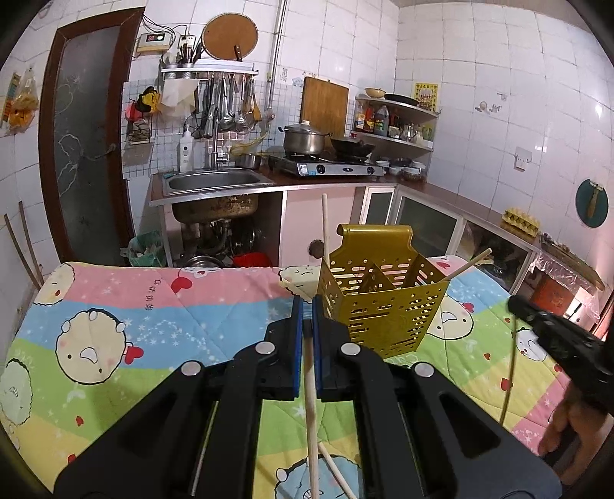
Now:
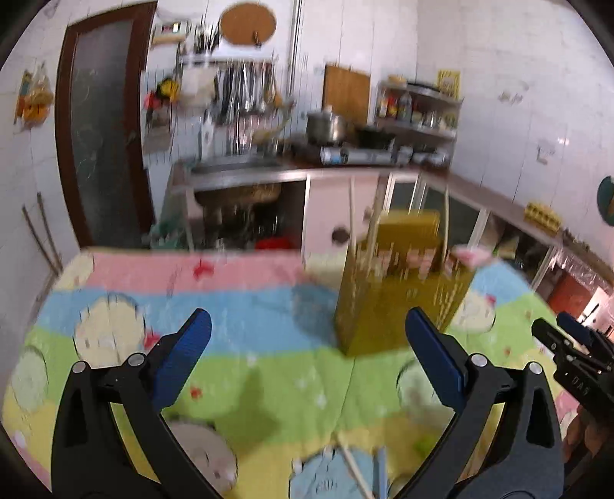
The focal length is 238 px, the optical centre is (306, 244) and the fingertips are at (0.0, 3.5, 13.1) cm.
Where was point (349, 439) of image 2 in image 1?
[331, 448]
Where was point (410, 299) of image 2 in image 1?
[385, 309]
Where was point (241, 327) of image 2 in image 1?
[220, 341]
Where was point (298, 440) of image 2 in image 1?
[281, 450]
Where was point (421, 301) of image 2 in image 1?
[396, 311]
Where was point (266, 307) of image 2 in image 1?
[244, 321]
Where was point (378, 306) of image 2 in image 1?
[352, 317]
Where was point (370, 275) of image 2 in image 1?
[343, 287]
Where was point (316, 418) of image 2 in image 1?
[297, 429]
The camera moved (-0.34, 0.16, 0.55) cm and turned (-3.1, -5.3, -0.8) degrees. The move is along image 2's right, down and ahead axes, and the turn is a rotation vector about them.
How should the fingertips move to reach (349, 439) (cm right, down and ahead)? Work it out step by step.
Match in image 1: (331, 448)
Lens distortion: too large to triangulate
Estimated depth ≈ 17.8 cm
Right of the camera ≈ 4.3 cm
Down from the camera ≈ 19.8 cm
From the fingertips = (right, down, depth) - fingertips = (4.3, 19.8, 17.8) - (0.0, 3.5, 13.1) = (4.3, 16.3, 4.7) cm
Would closing now pinch that exact spot? no
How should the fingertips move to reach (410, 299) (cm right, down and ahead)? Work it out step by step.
Match in image 1: (385, 309)
Lens distortion: small
Corrected for the turn = (385, 309) rotated by (3.1, 5.3, 0.8) degrees = (408, 299)
Disparity in x = 408 - 410 = -2 px, too small to triangulate
Estimated depth ≈ 22.7 cm
Right of the camera ≈ 10.8 cm
Down from the camera ≈ 5.7 cm
From the fingertips = (right, down, depth) - fingertips = (10.8, 5.7, 22.7) - (0.0, 3.5, 13.1) = (10.8, 2.2, 9.6) cm
Would closing now pinch that exact spot? no
